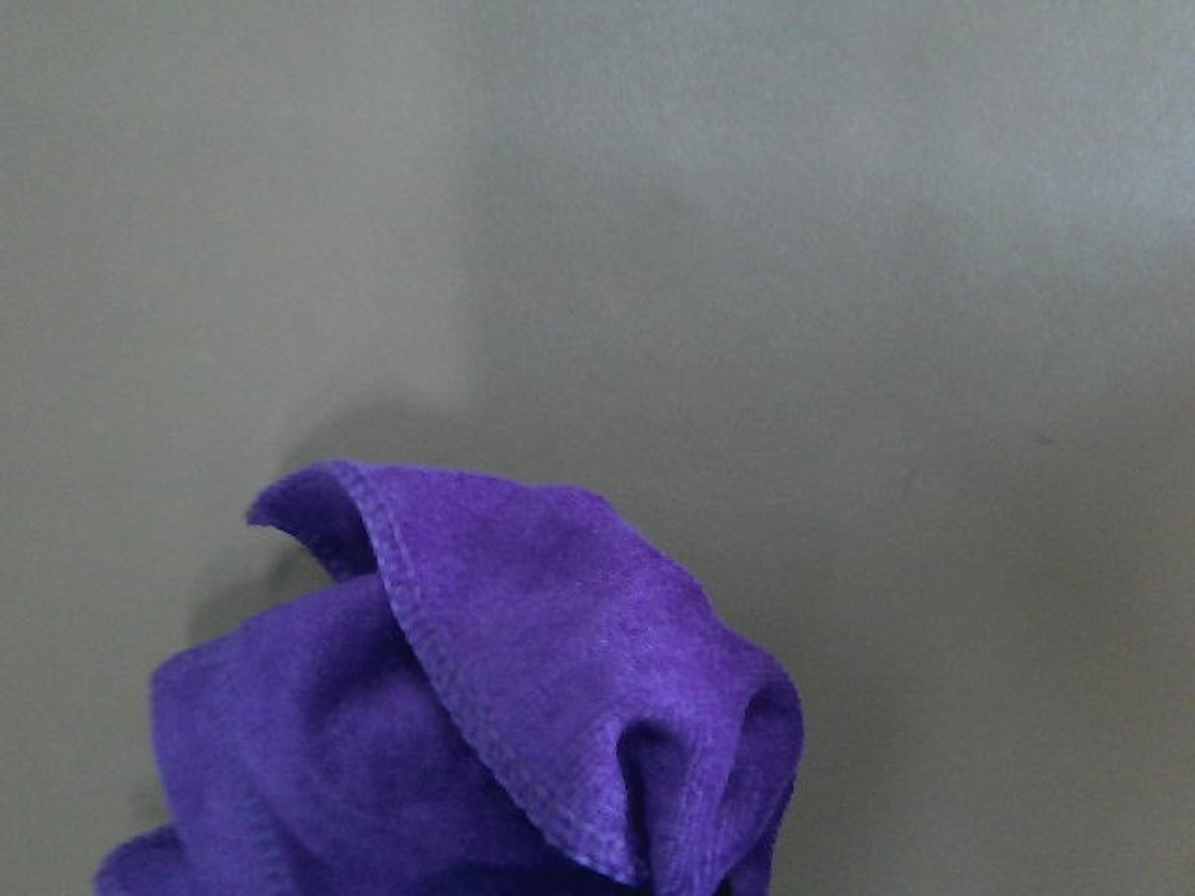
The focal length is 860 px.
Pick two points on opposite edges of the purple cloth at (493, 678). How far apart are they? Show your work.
Actual size ≈ 13.1 cm
Opposite edges: (155, 678), (787, 678)
Size in pixels = 787 - 155 = 632 px
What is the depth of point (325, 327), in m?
0.208
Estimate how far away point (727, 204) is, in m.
0.206
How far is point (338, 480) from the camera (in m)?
0.175
